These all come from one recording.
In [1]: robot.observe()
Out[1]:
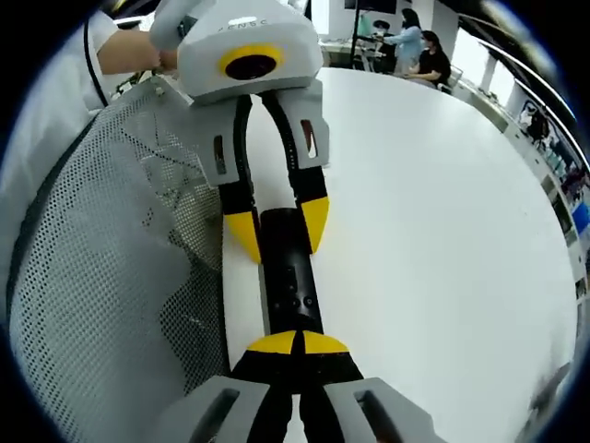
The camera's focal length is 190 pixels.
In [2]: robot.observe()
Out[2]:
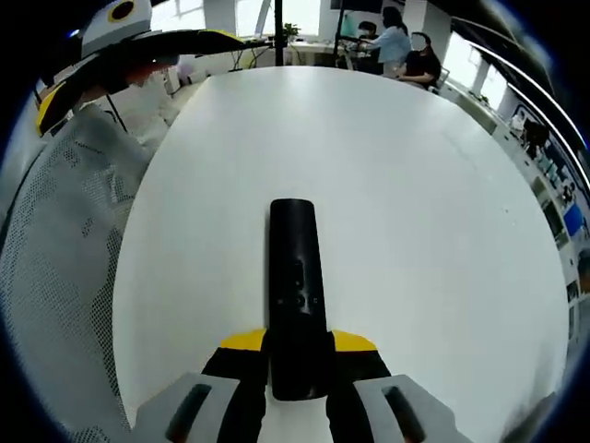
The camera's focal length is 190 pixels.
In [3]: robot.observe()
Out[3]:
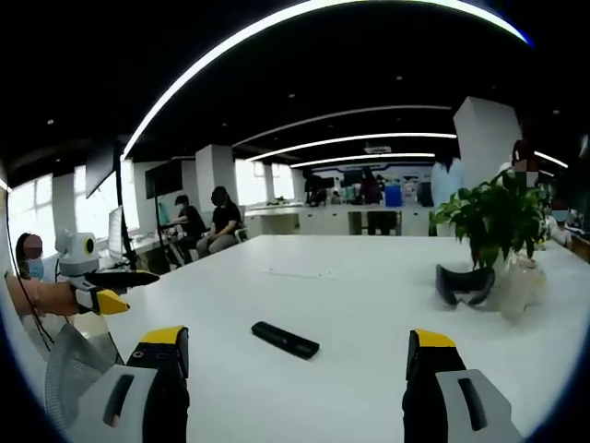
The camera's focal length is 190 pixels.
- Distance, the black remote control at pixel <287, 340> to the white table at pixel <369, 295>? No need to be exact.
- It's about 26 centimeters.
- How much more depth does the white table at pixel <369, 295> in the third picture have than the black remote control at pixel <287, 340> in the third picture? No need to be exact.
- Around 15 centimeters deeper.
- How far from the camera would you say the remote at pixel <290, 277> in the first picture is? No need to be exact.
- Approximately 15 centimeters.
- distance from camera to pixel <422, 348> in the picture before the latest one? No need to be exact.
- Approximately 12 centimeters.
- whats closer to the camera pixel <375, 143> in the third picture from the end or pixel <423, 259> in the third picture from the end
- It's pixel <423, 259> in the third picture from the end.
